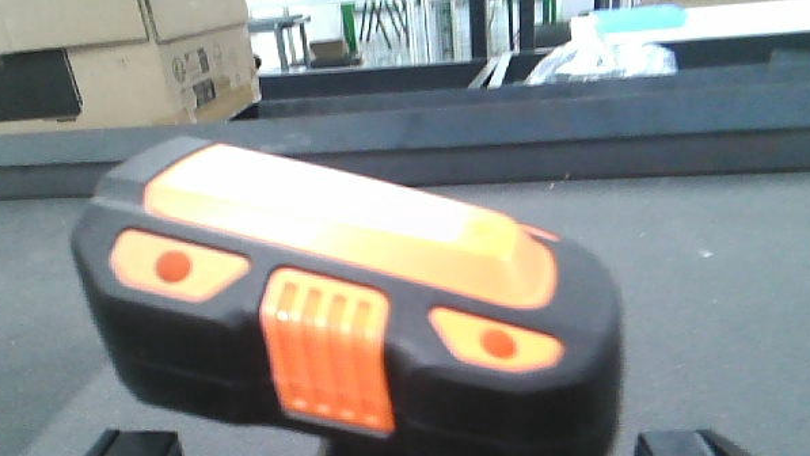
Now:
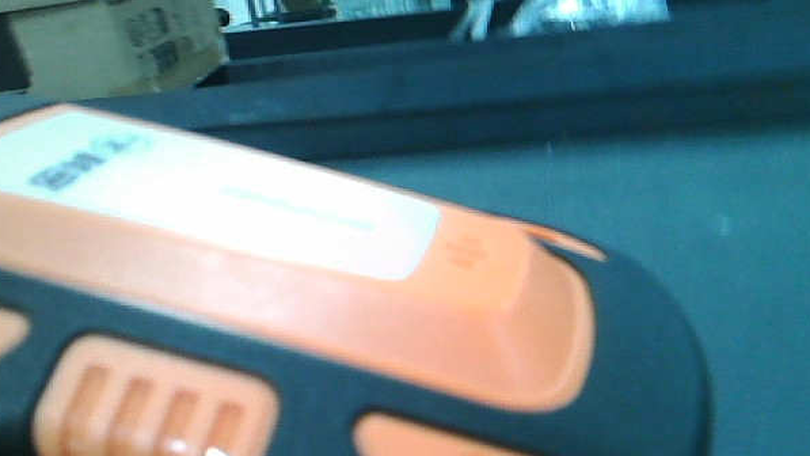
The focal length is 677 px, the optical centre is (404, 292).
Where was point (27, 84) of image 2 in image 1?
[79, 111]
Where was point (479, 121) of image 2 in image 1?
[488, 159]
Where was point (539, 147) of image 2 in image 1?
[542, 184]
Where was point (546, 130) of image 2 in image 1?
[549, 170]
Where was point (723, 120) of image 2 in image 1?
[712, 166]
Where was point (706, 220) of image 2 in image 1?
[688, 252]
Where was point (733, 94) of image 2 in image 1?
[721, 143]
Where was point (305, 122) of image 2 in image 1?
[329, 155]
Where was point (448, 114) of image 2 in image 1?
[460, 152]
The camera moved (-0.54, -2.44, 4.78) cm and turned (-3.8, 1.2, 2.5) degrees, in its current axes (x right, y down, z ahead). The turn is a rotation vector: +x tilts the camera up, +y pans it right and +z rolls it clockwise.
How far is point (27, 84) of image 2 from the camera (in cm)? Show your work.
Match in image 1: (79, 111)
Lens distortion: small
Without the rotation = (79, 111) rotated by (3.8, -1.2, -2.5) degrees = (46, 75)
Parallax in x = 46 − 27 = 19 px
Pixels from centre = 46 − 404 = -358 px
Depth = (focal length × move right − pixels from centre × move ahead) / parallax = (677 × (-0.54) − (-358) × 4.78) / 19 = (-365.58 − (-1711.24)) / 19 = 1345.66 / 19 = 70.8 cm
